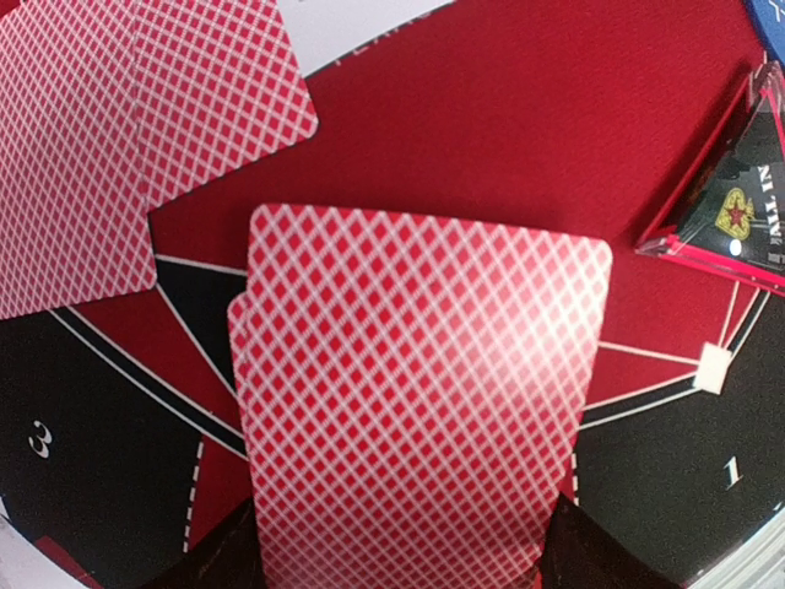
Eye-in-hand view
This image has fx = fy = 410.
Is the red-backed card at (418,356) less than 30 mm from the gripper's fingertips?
No.
